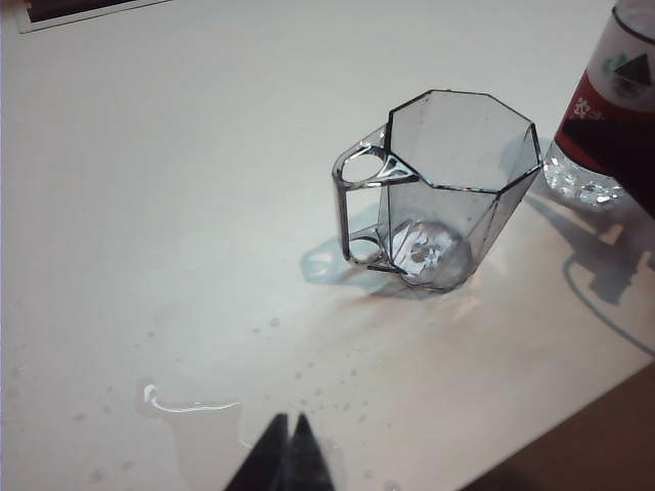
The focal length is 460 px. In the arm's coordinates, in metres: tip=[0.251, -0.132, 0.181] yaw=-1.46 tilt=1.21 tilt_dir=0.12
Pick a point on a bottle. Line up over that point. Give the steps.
Bottle: at (615, 91)
Where the gripper would land: below the picture
Error right in the picture ~ 0.169 m
Error up in the picture ~ 0.219 m
Picture right, in the arm's axes = (cos(yaw), sin(yaw)) = (cos(-1.46), sin(-1.46)) = (0.111, -0.994)
Picture up, in the arm's axes = (-sin(yaw), cos(yaw)) = (0.994, 0.111)
Move = error right * picture right + error up * picture up = 0.169 * (0.111, -0.994) + 0.219 * (0.994, 0.111) = (0.236, -0.144) m
New position = tip + move = (0.251, -0.132) + (0.236, -0.144) = (0.487, -0.276) m
Distance to move = sqrt(0.236**2 + (-0.144)**2) = 0.276 m
Already lined up (within 0.02 m)? 0.276 >= 0.02, so no
